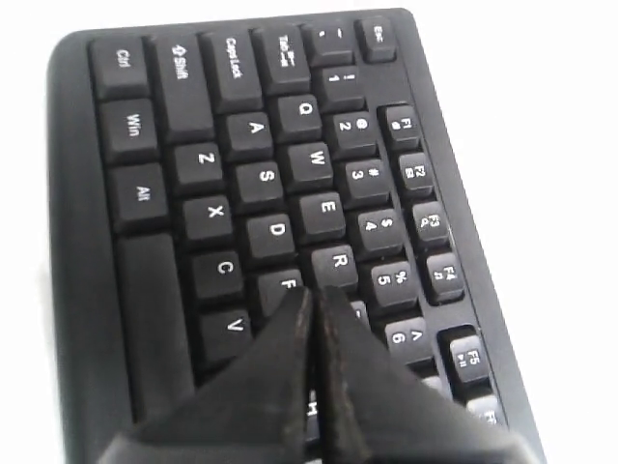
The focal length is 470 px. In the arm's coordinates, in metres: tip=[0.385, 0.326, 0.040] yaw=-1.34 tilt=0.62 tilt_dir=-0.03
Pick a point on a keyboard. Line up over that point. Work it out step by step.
Keyboard: pixel (144, 193)
Where the gripper would land: (292, 341)
Error right in the image ≈ -0.049 m
Error up in the image ≈ 0.044 m
Image right, in the arm's axes = (cos(yaw), sin(yaw)) = (cos(-1.34), sin(-1.34)) = (0.229, -0.973)
Image up, in the arm's axes = (-sin(yaw), cos(yaw)) = (0.973, 0.229)
Move = error right × image right + error up × image up = -0.049 × (0.229, -0.973) + 0.044 × (0.973, 0.229) = (0.032, 0.058) m
Target = tip + move = (0.385, 0.326) + (0.032, 0.058) = (0.417, 0.384) m
Length of the move = √(0.032² + 0.058²) = 0.066 m
Lined up before the move (within 0.02 m)? 0.066 ≥ 0.02, so no
